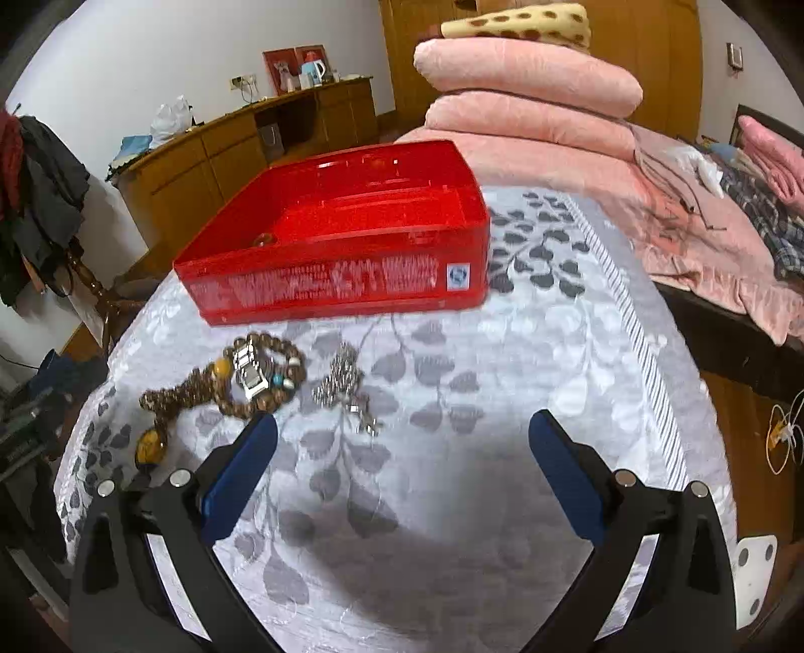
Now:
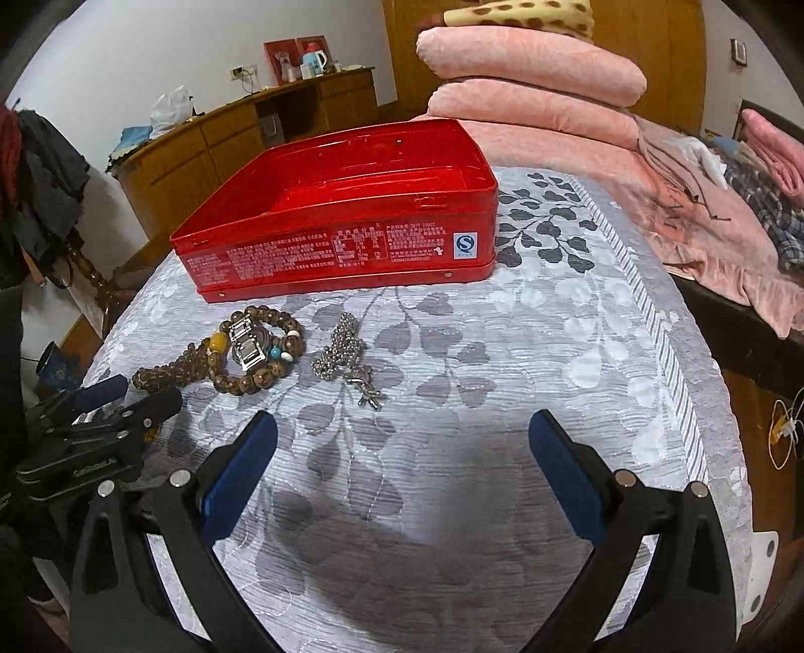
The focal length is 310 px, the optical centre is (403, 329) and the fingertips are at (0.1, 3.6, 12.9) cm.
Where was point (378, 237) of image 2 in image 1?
[374, 269]
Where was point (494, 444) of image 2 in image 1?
[482, 468]
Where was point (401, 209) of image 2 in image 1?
[397, 242]
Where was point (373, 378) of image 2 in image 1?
[370, 406]
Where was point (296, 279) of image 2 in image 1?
[296, 305]
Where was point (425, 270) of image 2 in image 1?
[419, 300]
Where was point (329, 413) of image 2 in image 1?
[329, 439]
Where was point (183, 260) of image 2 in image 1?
[186, 285]
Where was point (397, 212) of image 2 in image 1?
[392, 245]
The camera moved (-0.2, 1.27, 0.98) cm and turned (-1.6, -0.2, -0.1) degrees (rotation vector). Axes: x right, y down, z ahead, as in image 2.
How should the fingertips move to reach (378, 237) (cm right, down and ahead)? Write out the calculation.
Same point in image 1: (374, 269)
Lens distortion: too large to triangulate
Depth by eye ≈ 18.2 cm
Right of the camera ≈ -1.5 cm
Down from the camera ≈ -5.6 cm
Offset = (right, down, depth) - fingertips = (-1.5, -5.6, 18.2) - (0.1, 3.6, 12.9) = (-1.6, -9.2, 5.3) cm
Between the fingers? no
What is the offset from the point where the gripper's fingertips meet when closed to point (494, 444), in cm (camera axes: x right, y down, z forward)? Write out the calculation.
Same point in image 1: (482, 468)
Lens distortion: too large to triangulate
Depth by eye ≈ 13.3 cm
Right of the camera ≈ 4.2 cm
Down from the camera ≈ 5.4 cm
Offset = (right, down, depth) - fingertips = (4.2, 5.4, 13.3) - (0.1, 3.6, 12.9) = (4.1, 1.8, 0.4) cm
Between the fingers? maybe
